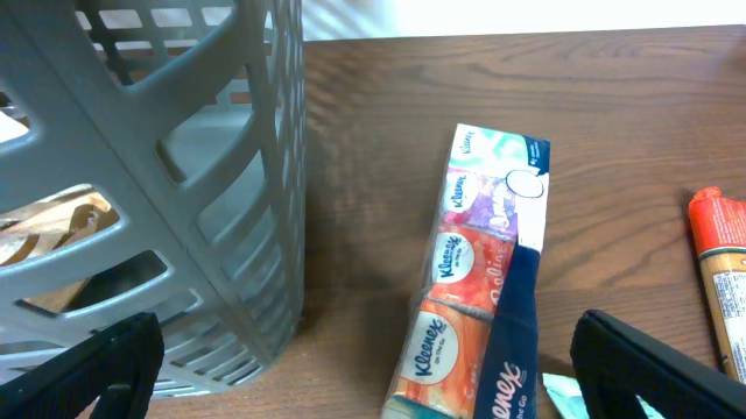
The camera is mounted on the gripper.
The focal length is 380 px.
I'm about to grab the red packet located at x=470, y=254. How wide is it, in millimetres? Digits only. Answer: 42
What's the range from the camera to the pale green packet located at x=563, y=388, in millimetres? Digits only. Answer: 212
